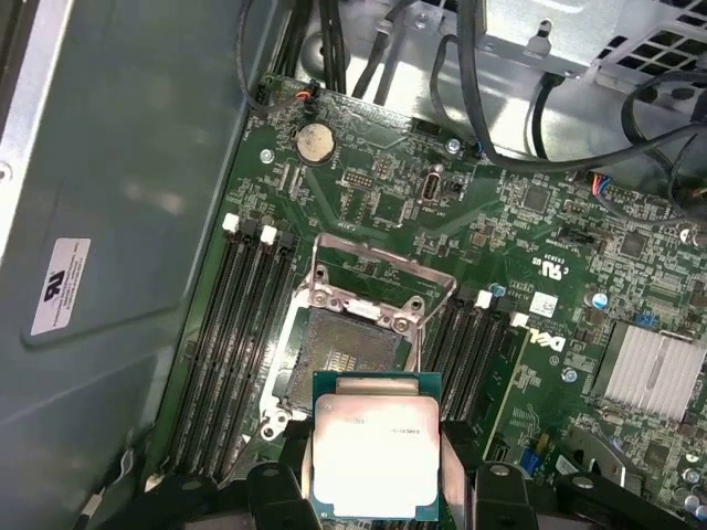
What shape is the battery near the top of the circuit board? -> The battery is round, like a coin.
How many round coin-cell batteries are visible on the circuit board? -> One
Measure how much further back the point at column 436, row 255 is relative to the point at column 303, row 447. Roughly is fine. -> about 5 inches
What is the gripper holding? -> The gripper is holding a CPU with a shiny metal top.
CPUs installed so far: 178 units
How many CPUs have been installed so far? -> So far, 178 units have been installed.
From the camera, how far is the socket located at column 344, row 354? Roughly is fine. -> about 10 inches
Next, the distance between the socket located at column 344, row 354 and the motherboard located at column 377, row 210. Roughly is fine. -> about 3 inches
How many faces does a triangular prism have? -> Five faces
